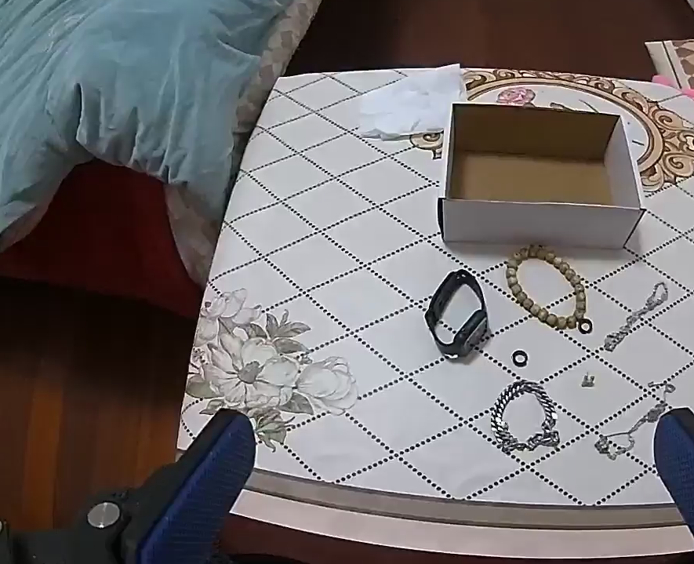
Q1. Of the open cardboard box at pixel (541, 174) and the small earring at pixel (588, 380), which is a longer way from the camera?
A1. open cardboard box

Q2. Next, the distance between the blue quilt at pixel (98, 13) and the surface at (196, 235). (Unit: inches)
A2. 12.5

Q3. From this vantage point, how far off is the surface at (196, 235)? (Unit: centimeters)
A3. 58.8

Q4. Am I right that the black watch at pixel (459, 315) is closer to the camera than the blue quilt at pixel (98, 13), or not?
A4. yep

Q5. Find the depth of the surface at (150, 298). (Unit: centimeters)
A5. 74.9

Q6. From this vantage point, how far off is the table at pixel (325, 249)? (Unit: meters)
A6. 0.473

